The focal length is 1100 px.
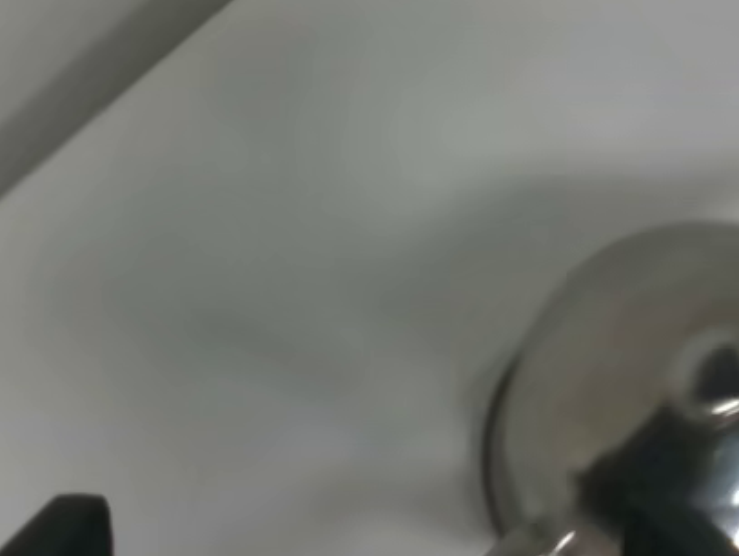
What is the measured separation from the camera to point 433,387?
333 mm

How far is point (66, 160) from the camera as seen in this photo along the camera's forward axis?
375mm

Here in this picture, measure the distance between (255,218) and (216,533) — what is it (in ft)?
0.327

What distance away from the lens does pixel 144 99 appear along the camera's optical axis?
37.6cm

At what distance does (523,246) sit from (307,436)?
88 millimetres

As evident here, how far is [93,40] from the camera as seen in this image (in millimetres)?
416

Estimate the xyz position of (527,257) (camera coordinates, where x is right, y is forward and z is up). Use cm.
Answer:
(4.8, 33.9, 0.6)

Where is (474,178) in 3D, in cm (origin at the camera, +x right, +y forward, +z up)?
(3.3, 34.9, 3.1)

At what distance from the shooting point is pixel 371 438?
1.091 ft

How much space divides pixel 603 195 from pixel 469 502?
0.102 meters

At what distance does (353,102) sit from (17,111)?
0.464 feet

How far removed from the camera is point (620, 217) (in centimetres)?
33.7

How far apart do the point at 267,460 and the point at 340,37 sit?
14.2cm

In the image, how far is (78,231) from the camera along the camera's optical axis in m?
0.367

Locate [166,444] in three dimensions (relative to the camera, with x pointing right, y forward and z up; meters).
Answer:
(-0.064, 0.343, -0.052)

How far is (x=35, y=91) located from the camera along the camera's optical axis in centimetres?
41.8

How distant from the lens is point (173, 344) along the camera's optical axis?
351 mm

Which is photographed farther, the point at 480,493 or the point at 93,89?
the point at 93,89

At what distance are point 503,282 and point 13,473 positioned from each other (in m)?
0.166
